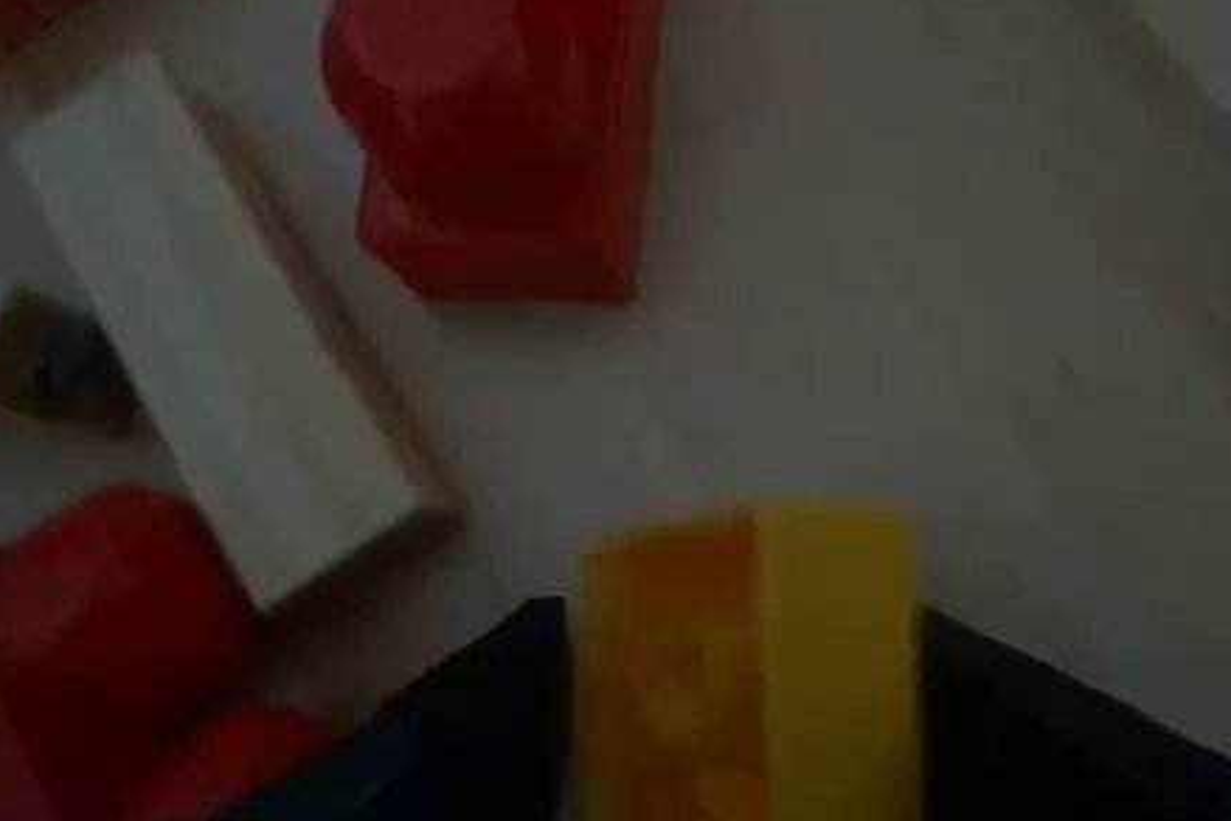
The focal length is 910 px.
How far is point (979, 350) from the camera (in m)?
0.116
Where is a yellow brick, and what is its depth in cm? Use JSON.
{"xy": [751, 704], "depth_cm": 8.6}
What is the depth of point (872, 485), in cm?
11.6
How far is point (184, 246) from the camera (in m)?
0.116
